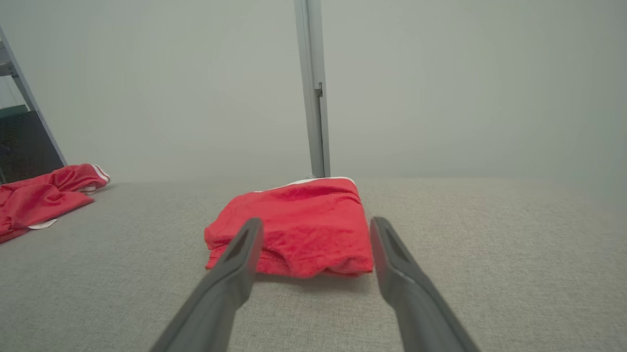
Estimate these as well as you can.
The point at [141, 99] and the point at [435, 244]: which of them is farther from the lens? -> the point at [141, 99]
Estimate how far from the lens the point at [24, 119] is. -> 1.685 m
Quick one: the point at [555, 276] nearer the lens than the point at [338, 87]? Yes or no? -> yes
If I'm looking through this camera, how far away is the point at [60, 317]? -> 0.230 m
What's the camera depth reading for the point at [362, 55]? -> 0.666 m
